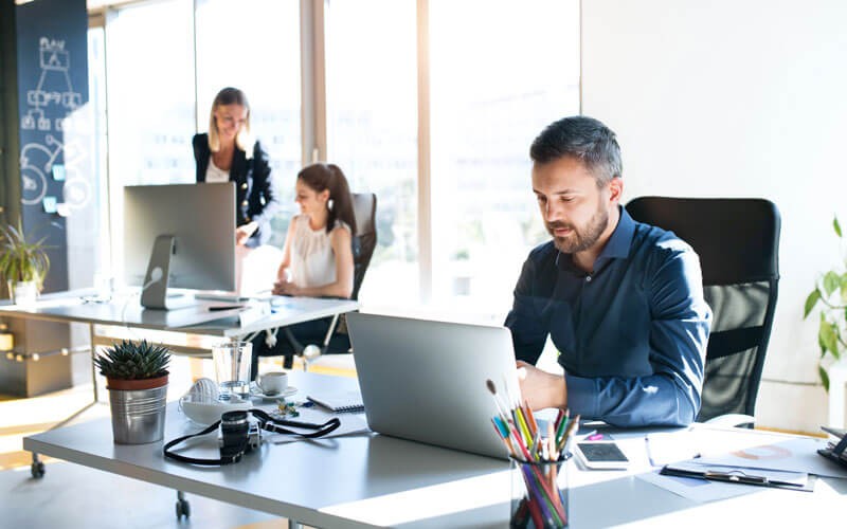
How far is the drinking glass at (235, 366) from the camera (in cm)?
173.2
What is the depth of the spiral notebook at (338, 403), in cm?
175.6
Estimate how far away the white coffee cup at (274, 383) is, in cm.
183.3
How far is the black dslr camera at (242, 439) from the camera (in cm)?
139.7
